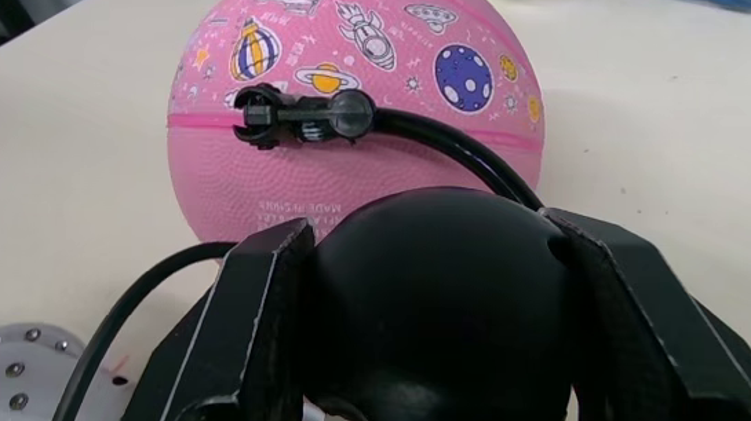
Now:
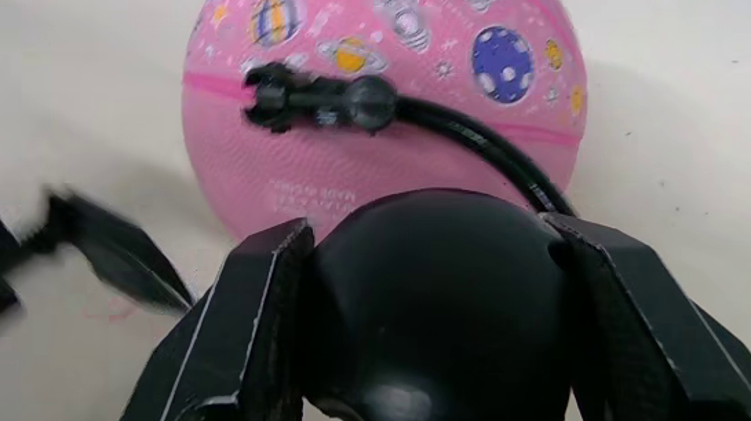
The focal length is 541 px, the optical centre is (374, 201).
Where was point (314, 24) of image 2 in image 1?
[291, 54]
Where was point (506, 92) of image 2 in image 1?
[469, 102]
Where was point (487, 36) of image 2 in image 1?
[446, 54]
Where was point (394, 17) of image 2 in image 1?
[363, 42]
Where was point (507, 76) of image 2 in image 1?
[469, 87]
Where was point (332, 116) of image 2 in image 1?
[315, 131]
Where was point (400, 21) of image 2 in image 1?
[368, 45]
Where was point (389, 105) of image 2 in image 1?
[367, 115]
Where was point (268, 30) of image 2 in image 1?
[248, 65]
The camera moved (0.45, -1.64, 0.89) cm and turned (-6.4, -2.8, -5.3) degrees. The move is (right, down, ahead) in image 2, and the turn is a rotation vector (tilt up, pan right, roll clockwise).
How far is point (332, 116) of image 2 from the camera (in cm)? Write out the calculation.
Match in image 1: (315, 131)
Lens distortion: small
Without the rotation = (315, 131) rotated by (6.4, 2.8, 5.3) degrees = (350, 65)
Parallax in y = 65 − 116 = -51 px
Pixels from centre = 65 − 201 = -136 px
Depth = (focal length × move down − pixels from centre × move ahead) / parallax = (541 × (-1.64) − (-136) × 0.89) / (-51) = (-887.24 − (-121.04)) / (-51) = -766.2 / (-51) = 15.0 cm
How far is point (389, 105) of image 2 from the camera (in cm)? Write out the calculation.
Match in image 1: (367, 115)
Lens distortion: small
Without the rotation = (367, 115) rotated by (6.4, 2.8, 5.3) degrees = (405, 53)
Parallax in y = 53 − 105 = -52 px
Pixels from centre = 53 − 201 = -148 px
Depth = (focal length × move down − pixels from centre × move ahead) / parallax = (541 × (-1.64) − (-148) × 0.89) / (-52) = (-887.24 − (-131.72)) / (-52) = -755.52 / (-52) = 14.5 cm
